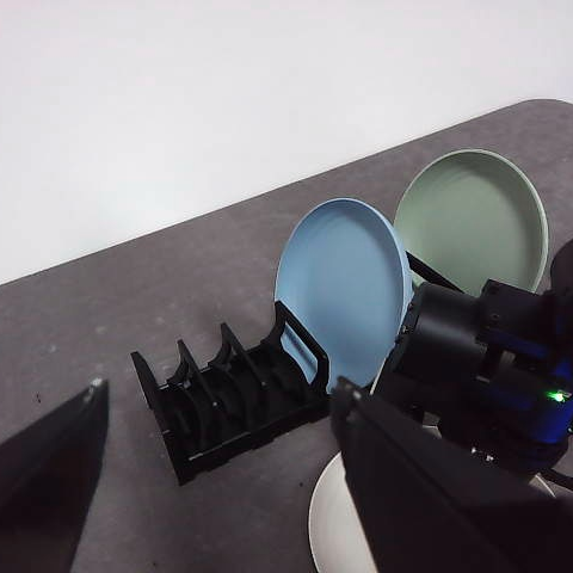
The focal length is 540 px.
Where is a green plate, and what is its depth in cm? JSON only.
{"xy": [470, 217], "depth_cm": 59.6}
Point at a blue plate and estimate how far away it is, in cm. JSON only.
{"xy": [344, 277], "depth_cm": 57.2}
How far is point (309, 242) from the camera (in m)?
0.607
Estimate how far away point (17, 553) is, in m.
0.087
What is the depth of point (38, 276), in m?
0.855
